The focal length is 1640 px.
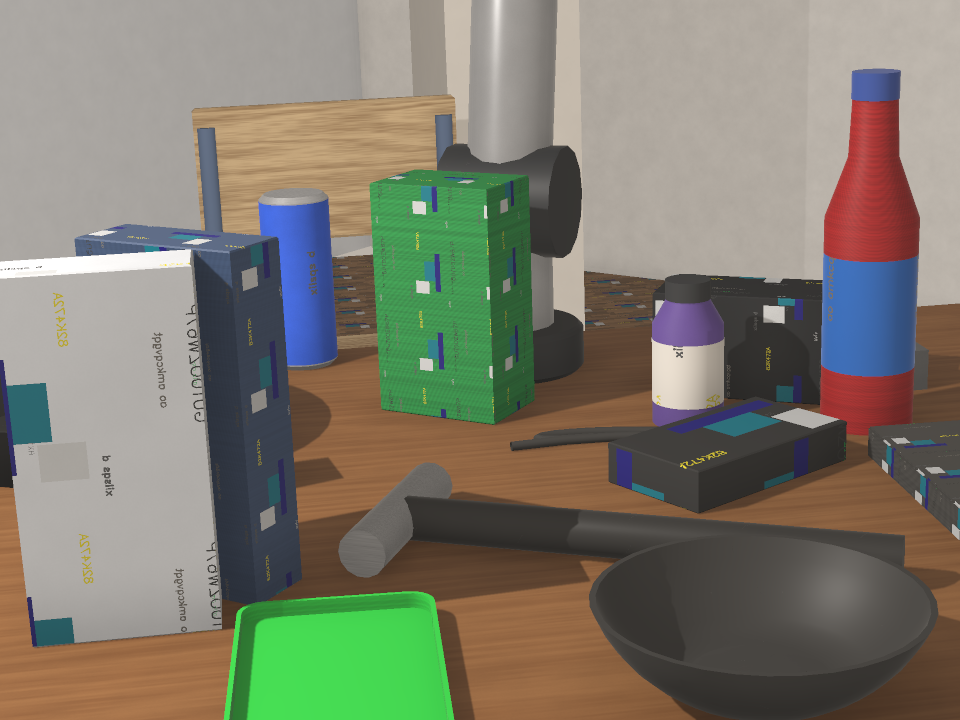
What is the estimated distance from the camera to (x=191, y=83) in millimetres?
4935

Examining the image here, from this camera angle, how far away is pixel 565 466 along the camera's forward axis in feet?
3.36

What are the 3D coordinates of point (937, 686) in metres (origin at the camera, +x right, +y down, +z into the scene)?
(0.203, 0.145, 0.726)

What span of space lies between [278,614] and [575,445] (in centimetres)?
30.5

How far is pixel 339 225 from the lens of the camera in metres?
2.67

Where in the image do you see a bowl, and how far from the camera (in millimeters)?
(763, 622), 776 millimeters

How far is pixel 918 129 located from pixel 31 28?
7.969 ft

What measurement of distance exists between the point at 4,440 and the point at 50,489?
22.8cm

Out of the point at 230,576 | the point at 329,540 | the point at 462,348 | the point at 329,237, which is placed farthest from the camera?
the point at 329,237

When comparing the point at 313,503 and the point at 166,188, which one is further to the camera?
the point at 166,188

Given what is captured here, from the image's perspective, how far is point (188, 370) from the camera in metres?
0.77

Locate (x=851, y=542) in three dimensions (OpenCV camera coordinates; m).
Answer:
(0.188, 0.092, 0.829)

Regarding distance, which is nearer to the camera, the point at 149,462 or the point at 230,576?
the point at 149,462

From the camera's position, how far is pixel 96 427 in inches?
30.43

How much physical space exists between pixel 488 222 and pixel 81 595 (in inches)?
15.72

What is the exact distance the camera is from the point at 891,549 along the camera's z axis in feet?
2.70

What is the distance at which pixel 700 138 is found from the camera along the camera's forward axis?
4.88 meters

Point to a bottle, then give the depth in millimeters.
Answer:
(870, 268), 1032 millimeters

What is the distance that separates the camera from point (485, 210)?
3.512 ft
